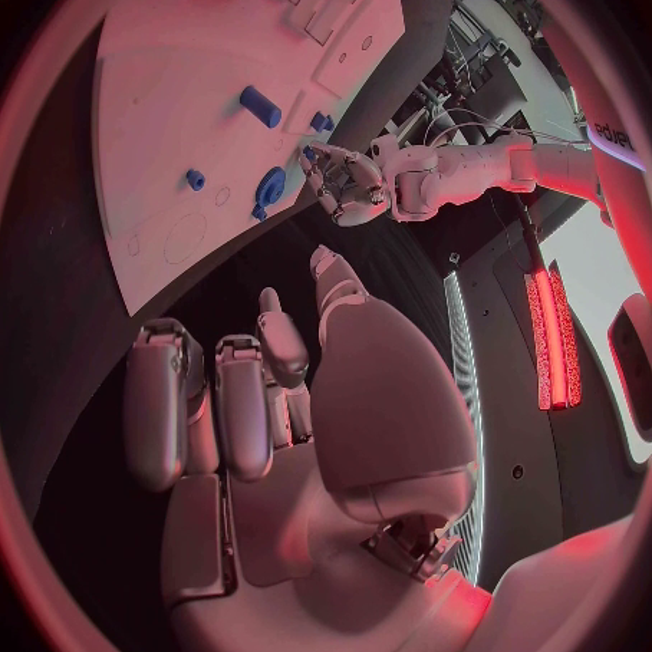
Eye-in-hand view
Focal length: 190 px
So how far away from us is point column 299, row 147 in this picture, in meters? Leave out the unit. 0.27
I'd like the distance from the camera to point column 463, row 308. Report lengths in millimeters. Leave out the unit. 2589
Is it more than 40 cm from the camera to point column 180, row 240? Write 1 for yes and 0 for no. 0
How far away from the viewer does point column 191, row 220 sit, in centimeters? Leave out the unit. 18
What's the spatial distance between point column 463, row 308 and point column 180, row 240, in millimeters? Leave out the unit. 3355
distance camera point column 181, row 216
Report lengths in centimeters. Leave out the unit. 16
